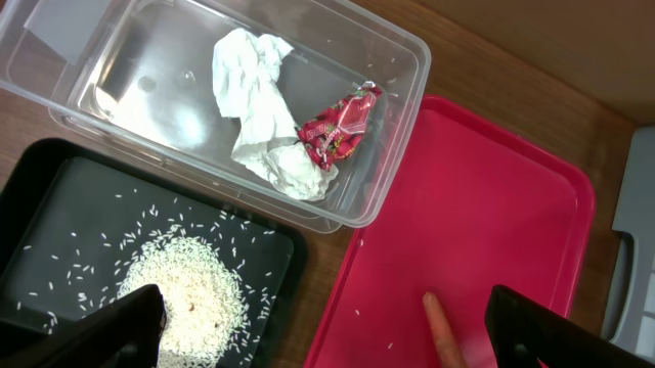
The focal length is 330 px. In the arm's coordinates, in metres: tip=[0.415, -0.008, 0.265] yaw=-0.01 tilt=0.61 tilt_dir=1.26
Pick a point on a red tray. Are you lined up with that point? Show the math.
Red tray: pixel (481, 225)
Spot straight below the gripper: (274, 246)
Error right in the image: about 0.256 m
Error up in the image: about 0.025 m
Image right, in the arm's axes = (cos(yaw), sin(yaw)) = (cos(-0.01), sin(-0.01)) = (1.000, -0.010)
Image up, in the arm's axes = (-sin(yaw), cos(yaw)) = (0.010, 1.000)
Move = error right * image right + error up * image up = 0.256 * (1.000, -0.010) + 0.025 * (0.010, 1.000) = (0.256, 0.022) m
New position = tip + move = (0.415, -0.008) + (0.256, 0.022) = (0.671, 0.014) m
Length of the move = sqrt(0.256^2 + 0.022^2) = 0.257 m
Lined up (within 0.02 m)? 0.257 >= 0.02, so no
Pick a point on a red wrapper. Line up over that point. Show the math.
Red wrapper: pixel (331, 134)
Spot straight below the gripper: (274, 246)
Error right in the image: about 0.054 m
Error up in the image: about 0.120 m
Image right, in the arm's axes = (cos(yaw), sin(yaw)) = (cos(-0.01), sin(-0.01)) = (1.000, -0.010)
Image up, in the arm's axes = (-sin(yaw), cos(yaw)) = (0.010, 1.000)
Move = error right * image right + error up * image up = 0.054 * (1.000, -0.010) + 0.120 * (0.010, 1.000) = (0.055, 0.119) m
New position = tip + move = (0.415, -0.008) + (0.055, 0.119) = (0.470, 0.111) m
Length of the move = sqrt(0.055^2 + 0.119^2) = 0.131 m
Already lined up (within 0.02 m)? 0.131 >= 0.02, so no
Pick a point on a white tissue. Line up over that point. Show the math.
White tissue: pixel (249, 56)
Spot straight below the gripper: (274, 246)
Error right in the image: about -0.034 m
Error up in the image: about 0.191 m
Image right, in the arm's axes = (cos(yaw), sin(yaw)) = (cos(-0.01), sin(-0.01)) = (1.000, -0.010)
Image up, in the arm's axes = (-sin(yaw), cos(yaw)) = (0.010, 1.000)
Move = error right * image right + error up * image up = -0.034 * (1.000, -0.010) + 0.191 * (0.010, 1.000) = (-0.032, 0.191) m
New position = tip + move = (0.415, -0.008) + (-0.032, 0.191) = (0.383, 0.183) m
Length of the move = sqrt((-0.032)^2 + 0.191^2) = 0.194 m
Already lined up (within 0.02 m)? 0.194 >= 0.02, so no
